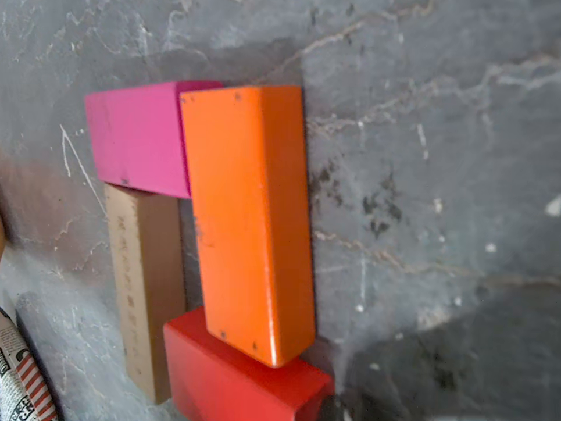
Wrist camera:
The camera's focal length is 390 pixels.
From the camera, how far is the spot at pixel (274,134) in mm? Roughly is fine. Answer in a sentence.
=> That's 86 mm.
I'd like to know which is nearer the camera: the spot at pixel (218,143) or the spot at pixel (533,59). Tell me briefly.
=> Should be the spot at pixel (533,59).
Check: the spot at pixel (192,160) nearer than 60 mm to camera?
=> nope
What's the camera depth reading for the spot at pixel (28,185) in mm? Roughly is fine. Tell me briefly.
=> Estimated at 290 mm.
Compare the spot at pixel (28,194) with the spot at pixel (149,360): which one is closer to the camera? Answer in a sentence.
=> The closer one is the spot at pixel (149,360).
